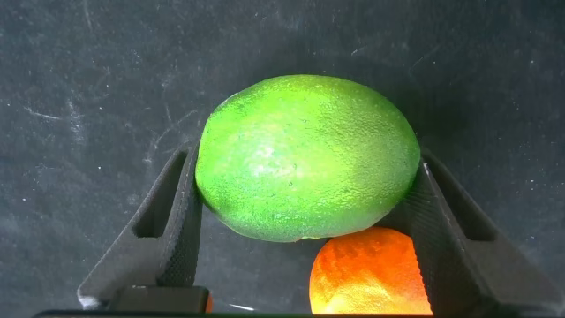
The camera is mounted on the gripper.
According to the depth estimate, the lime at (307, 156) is 8.4 cm from the camera.
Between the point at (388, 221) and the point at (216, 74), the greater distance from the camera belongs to the point at (388, 221).
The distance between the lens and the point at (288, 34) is 10.6 cm.
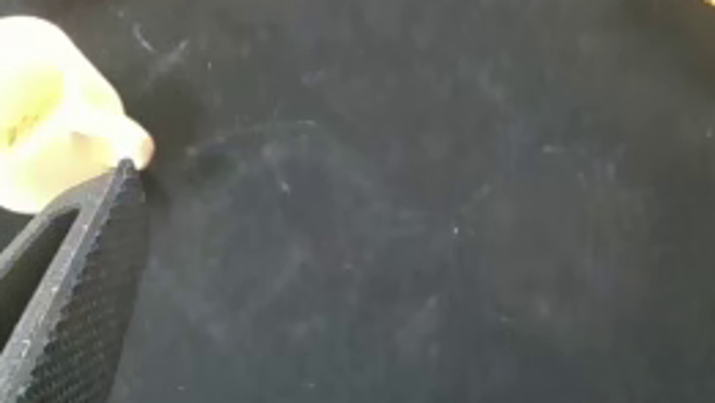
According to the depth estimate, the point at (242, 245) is 28.2 cm from the camera.
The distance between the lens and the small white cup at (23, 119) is 27.9 cm.
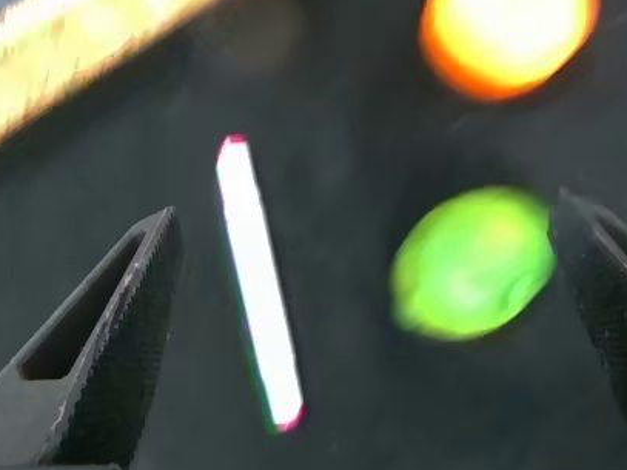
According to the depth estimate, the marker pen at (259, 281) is 27.0 cm from the camera.
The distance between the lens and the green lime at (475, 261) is 21.4 cm.
